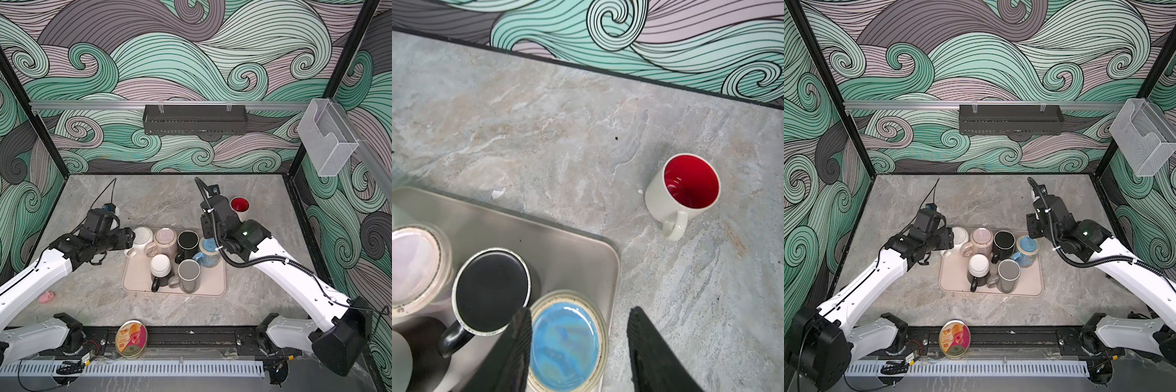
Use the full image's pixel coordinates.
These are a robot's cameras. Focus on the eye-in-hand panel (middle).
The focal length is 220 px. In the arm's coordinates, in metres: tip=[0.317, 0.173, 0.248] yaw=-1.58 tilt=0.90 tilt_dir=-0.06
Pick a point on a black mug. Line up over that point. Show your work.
Black mug: pixel (494, 288)
Going straight down, the gripper lands at: (567, 310)
Error right in the picture: about -0.078 m
Error up in the picture: about 0.018 m
Picture right, in the arm's axes = (cos(yaw), sin(yaw)) = (cos(-1.58), sin(-1.58)) = (-0.009, -1.000)
Picture up, in the arm's axes = (-sin(yaw), cos(yaw)) = (1.000, -0.009)
Move = error right * picture right + error up * picture up = -0.078 * (-0.009, -1.000) + 0.018 * (1.000, -0.009) = (0.019, 0.078) m
Goal = tip + move = (0.317, 0.173) + (0.019, 0.078) = (0.336, 0.251) m
Distance to move = sqrt(0.019^2 + 0.078^2) = 0.080 m
Lined up already (within 0.02 m)? 0.080 >= 0.02, so no
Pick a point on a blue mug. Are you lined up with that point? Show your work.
Blue mug: pixel (565, 343)
Going straight down, the gripper lands at: (567, 310)
Error right in the picture: about -0.002 m
Error up in the picture: about -0.025 m
Picture right, in the arm's axes = (cos(yaw), sin(yaw)) = (cos(-1.58), sin(-1.58)) = (-0.009, -1.000)
Picture up, in the arm's axes = (-sin(yaw), cos(yaw)) = (1.000, -0.009)
Move = error right * picture right + error up * picture up = -0.002 * (-0.009, -1.000) + (-0.025) * (1.000, -0.009) = (-0.025, 0.002) m
Goal = tip + move = (0.317, 0.173) + (-0.025, 0.002) = (0.292, 0.175) m
Distance to move = sqrt((-0.025)^2 + 0.002^2) = 0.025 m
Lined up (within 0.02 m)? 0.025 >= 0.02, so no
